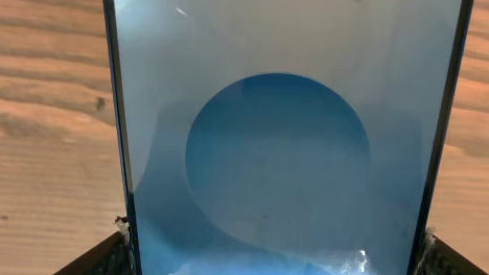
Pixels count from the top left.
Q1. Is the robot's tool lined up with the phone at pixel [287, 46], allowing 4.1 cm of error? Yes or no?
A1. No

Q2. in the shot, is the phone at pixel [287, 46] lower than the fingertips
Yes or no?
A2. No

